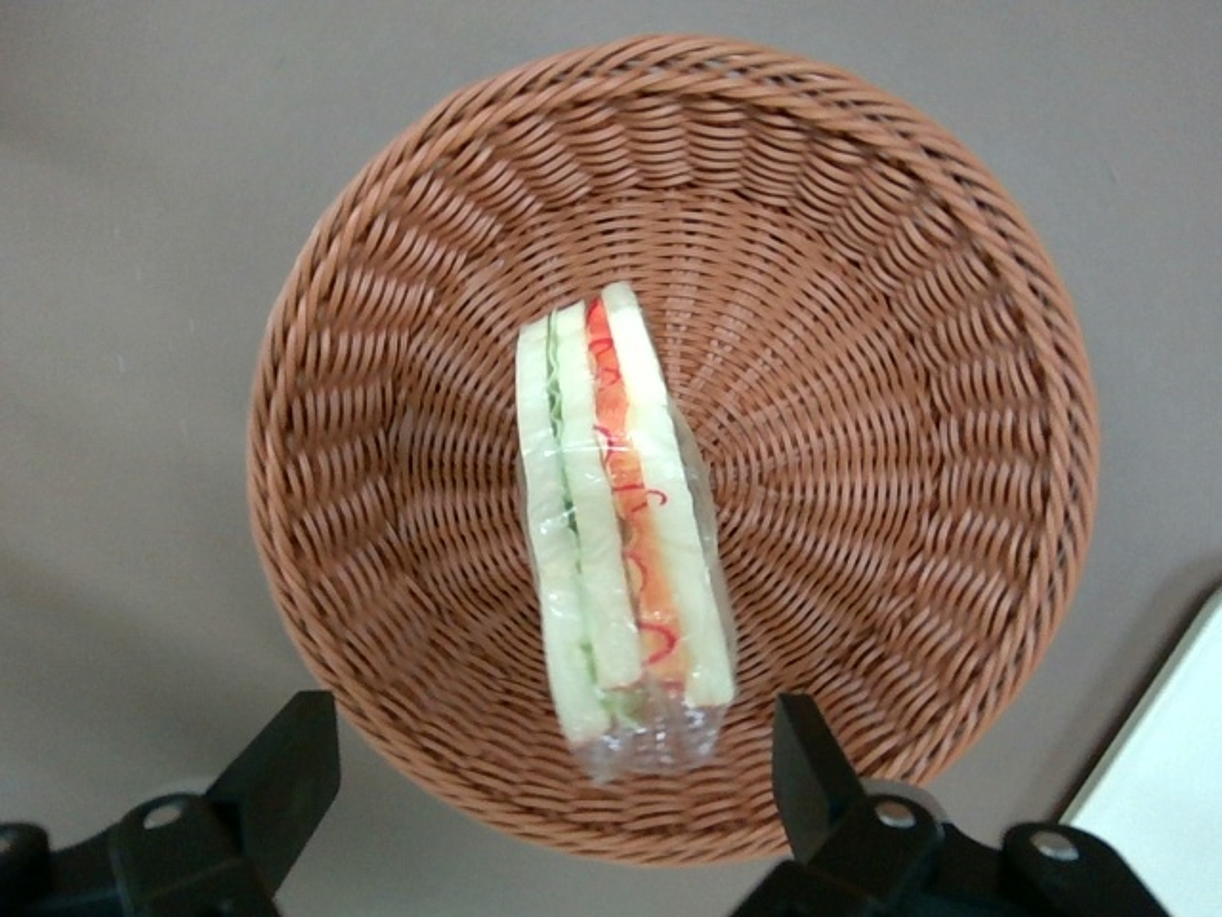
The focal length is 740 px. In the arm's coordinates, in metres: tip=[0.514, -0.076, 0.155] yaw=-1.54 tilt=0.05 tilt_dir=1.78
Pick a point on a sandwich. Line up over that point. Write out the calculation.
Sandwich: pixel (623, 528)
Going straight down, the gripper lands at: (578, 635)
Error right in the image ≈ 0.012 m
Error up in the image ≈ 0.026 m
Image right, in the arm's axes = (cos(yaw), sin(yaw)) = (cos(-1.54), sin(-1.54)) = (0.031, -1.000)
Image up, in the arm's axes = (-sin(yaw), cos(yaw)) = (1.000, 0.031)
Move = error right · image right + error up · image up = 0.012 · (0.031, -1.000) + 0.026 · (1.000, 0.031) = (0.026, -0.011) m
Target = tip + move = (0.514, -0.076) + (0.026, -0.011) = (0.540, -0.087) m
Length of the move = √(0.026² + (-0.011)²) = 0.028 m
Lined up to begin with (within 0.02 m)? 0.028 ≥ 0.02, so no
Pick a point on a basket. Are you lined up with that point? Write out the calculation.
Basket: pixel (900, 266)
Going straight down, the gripper lands at: (578, 635)
Error right in the image ≈ 0.108 m
Error up in the image ≈ 0.104 m
Image right, in the arm's axes = (cos(yaw), sin(yaw)) = (cos(-1.54), sin(-1.54)) = (0.031, -1.000)
Image up, in the arm's axes = (-sin(yaw), cos(yaw)) = (1.000, 0.031)
Move = error right · image right + error up · image up = 0.108 · (0.031, -1.000) + 0.104 · (1.000, 0.031) = (0.107, -0.105) m
Target = tip + move = (0.514, -0.076) + (0.107, -0.105) = (0.621, -0.181) m
Length of the move = √(0.107² + (-0.105)²) = 0.150 m
Lined up (within 0.02 m)? 0.150 ≥ 0.02, so no
